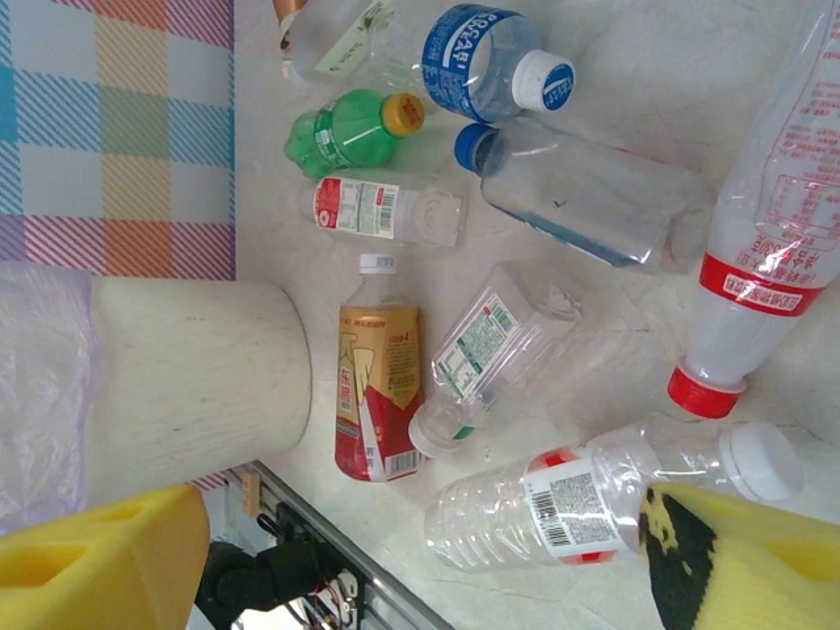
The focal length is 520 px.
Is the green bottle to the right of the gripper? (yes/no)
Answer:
no
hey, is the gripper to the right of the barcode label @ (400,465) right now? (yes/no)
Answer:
yes
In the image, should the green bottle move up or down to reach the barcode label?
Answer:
down
